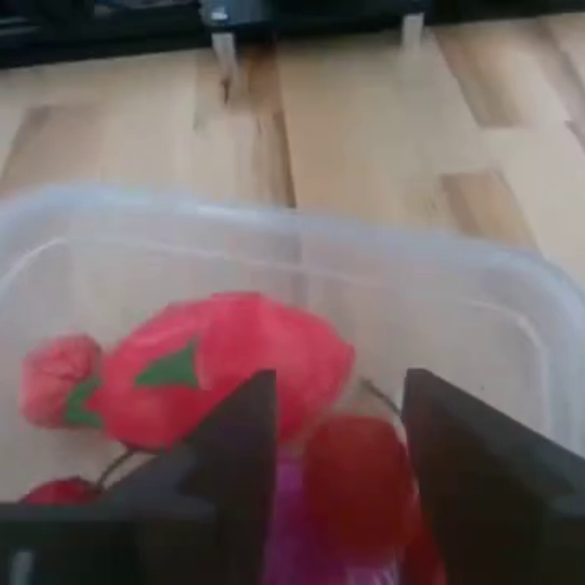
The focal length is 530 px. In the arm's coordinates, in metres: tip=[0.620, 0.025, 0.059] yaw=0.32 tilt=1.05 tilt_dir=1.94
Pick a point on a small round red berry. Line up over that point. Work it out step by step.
Small round red berry: at (351, 463)
Spot straight below the gripper: (349, 408)
Error right in the image ≈ 0.000 m
Error up in the image ≈ -0.014 m
Image right, in the arm's axes = (cos(yaw), sin(yaw)) = (cos(0.32), sin(0.32)) = (0.949, 0.315)
Image up, in the arm's axes = (-sin(yaw), cos(yaw)) = (-0.315, 0.949)
Move = error right × image right + error up × image up = 0.000 × (0.949, 0.315) + (-0.014) × (-0.315, 0.949) = (0.004, -0.013) m
Target = tip + move = (0.620, 0.025) + (0.004, -0.013) = (0.624, 0.012) m
Distance to move = √(0.004² + (-0.013)²) = 0.014 m
Lined up to begin with (within 0.02 m)? 0.014 < 0.02, so yes
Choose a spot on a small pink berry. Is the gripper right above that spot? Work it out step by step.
Small pink berry: at (60, 382)
Spot straight below the gripper: (349, 408)
Error right in the image ≈ -0.085 m
Error up in the image ≈ 0.024 m
Image right, in the arm's axes = (cos(yaw), sin(yaw)) = (cos(0.32), sin(0.32)) = (0.949, 0.315)
Image up, in the arm's axes = (-sin(yaw), cos(yaw)) = (-0.315, 0.949)
Move = error right × image right + error up × image up = -0.085 × (0.949, 0.315) + 0.024 × (-0.315, 0.949) = (-0.088, -0.004) m
Target = tip + move = (0.620, 0.025) + (-0.088, -0.004) = (0.532, 0.021) m
Distance to move = √((-0.088)² + (-0.004)²) = 0.088 m
Lined up (within 0.02 m)? 0.088 ≥ 0.02, so no
